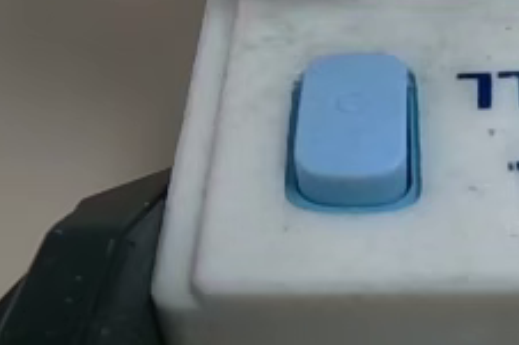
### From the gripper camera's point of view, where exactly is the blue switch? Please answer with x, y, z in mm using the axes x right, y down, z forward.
(0, 0, 86)

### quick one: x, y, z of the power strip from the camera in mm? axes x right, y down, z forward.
(11, 2, 88)

